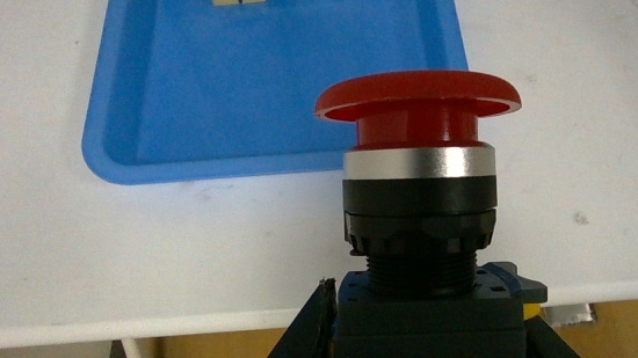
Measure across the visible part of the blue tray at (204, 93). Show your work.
True span ≈ 26.1 cm
Edges: (101, 44), (462, 44)
Apparent span = 462 − 101 = 361 px
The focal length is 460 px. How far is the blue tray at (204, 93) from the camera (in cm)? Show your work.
Depth = focal length × true span ÷ apparent span = 460 × 26.1 ÷ 361 = 33.3 cm
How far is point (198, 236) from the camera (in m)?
0.309
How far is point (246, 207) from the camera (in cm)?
31.7
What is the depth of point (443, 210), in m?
0.078
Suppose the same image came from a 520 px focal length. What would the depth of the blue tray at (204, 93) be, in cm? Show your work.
Depth = focal length × true span ÷ apparent span = 520 × 26.1 ÷ 361 = 37.6 cm
